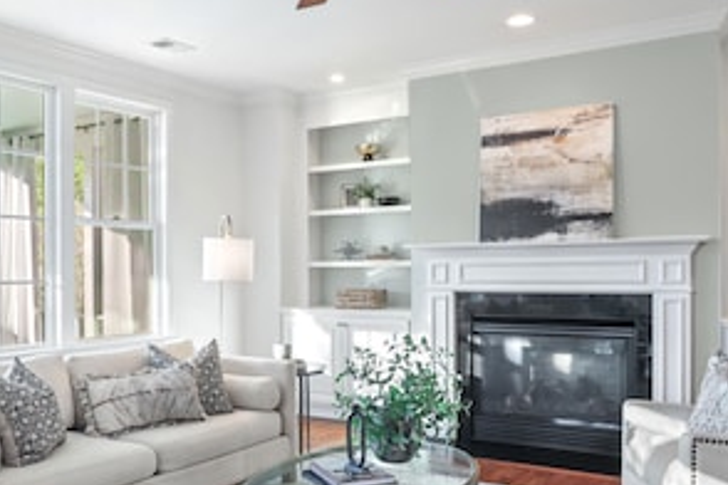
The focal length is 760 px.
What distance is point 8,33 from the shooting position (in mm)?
4600

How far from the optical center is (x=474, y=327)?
5.35 meters

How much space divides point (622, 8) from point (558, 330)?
200 cm

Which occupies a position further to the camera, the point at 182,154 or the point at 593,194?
the point at 182,154

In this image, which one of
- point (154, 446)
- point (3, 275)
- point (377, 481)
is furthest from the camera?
point (3, 275)

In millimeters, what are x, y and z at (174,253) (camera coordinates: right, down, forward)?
(-1494, 91, 5887)

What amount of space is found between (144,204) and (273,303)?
4.37 feet

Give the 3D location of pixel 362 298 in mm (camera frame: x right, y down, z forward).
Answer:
(-24, 452, 6115)

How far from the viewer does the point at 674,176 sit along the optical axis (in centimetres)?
482

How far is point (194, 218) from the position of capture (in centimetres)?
608

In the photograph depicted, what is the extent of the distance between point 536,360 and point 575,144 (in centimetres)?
143

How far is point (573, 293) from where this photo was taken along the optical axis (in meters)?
5.00

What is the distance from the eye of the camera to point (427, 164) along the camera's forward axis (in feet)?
18.4

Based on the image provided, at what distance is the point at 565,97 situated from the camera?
203 inches

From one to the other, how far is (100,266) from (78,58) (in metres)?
1.46

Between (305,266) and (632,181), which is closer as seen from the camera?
(632,181)

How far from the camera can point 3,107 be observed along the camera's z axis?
4.78 m

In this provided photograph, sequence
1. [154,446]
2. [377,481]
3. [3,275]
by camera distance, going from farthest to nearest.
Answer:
[3,275], [154,446], [377,481]

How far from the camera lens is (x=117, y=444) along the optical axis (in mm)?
3302

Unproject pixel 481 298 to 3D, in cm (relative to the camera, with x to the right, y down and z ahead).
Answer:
(80, 39, 531)

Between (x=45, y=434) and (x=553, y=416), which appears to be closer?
(x=45, y=434)

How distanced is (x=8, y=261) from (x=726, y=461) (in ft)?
13.5

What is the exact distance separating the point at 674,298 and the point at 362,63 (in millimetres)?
2655
